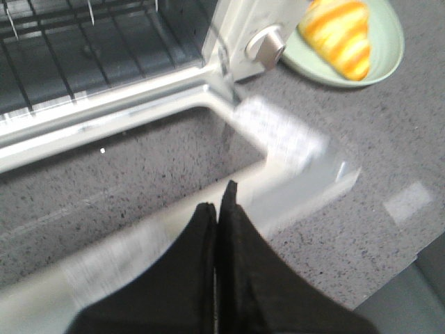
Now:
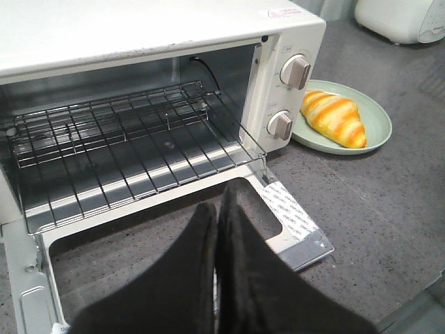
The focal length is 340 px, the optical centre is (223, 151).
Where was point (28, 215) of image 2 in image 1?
out of view
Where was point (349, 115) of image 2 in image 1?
[356, 30]
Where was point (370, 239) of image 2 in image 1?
[347, 209]
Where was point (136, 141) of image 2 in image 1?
[36, 39]
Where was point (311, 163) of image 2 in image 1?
[294, 94]
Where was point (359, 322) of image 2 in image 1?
on the gripper
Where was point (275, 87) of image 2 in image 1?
out of view
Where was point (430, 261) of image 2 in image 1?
[408, 241]
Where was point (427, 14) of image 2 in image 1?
out of view
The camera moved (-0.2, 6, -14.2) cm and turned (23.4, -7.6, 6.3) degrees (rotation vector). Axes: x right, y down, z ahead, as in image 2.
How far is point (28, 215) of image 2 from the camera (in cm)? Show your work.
In image 1: out of view, so can't triangulate
Depth ≈ 34.0 cm
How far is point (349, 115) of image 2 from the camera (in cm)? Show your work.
In image 1: (356, 30)
Lens distortion: small
Without the rotation = (356, 30) rotated by (-23.4, 7.6, -6.3) degrees = (394, 155)
Parallax in x = 394 - 349 = 45 px
Pixels from centre = 394 - 223 = 171 px
Depth = (focal length * move right - pixels from centre * move ahead) / parallax = (340 * (-0.2) - 171 * (-14.2)) / 45 = (-68 - (-2428.2)) / 45 = 2360.2 / 45 = 52.4 cm
